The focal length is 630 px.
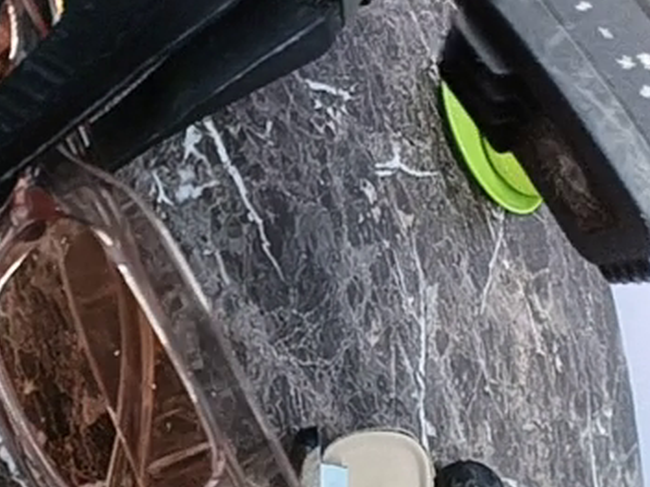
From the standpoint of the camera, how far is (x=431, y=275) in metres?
0.426

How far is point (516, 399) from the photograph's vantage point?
46.6cm

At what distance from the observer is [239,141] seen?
33.8 centimetres

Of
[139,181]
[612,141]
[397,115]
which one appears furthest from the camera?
[397,115]

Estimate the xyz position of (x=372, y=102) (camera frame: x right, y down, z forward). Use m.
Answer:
(0.034, -0.097, 0.431)

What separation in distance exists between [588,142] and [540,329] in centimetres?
46.3

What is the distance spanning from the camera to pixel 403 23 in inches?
19.32

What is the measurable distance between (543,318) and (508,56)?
0.474 metres

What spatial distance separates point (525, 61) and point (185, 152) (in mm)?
248

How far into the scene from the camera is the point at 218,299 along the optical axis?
304 millimetres

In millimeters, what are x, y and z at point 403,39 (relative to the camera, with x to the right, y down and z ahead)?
(65, -159, 483)

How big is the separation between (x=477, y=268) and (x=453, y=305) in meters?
0.047

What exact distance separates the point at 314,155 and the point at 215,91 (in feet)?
0.852

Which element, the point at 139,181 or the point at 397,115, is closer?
the point at 139,181

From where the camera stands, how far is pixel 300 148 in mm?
370

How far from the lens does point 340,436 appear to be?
13.27 inches

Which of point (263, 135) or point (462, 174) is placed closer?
point (263, 135)

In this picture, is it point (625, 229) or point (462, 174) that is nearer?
point (625, 229)

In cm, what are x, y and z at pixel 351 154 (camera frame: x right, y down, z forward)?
(1.7, -5.7, 40.1)

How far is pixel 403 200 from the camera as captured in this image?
1.394 feet

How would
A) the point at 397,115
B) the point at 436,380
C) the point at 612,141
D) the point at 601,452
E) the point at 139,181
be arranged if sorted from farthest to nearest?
the point at 601,452, the point at 397,115, the point at 436,380, the point at 139,181, the point at 612,141

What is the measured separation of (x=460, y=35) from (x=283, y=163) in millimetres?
267

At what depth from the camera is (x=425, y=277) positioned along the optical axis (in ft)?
1.383
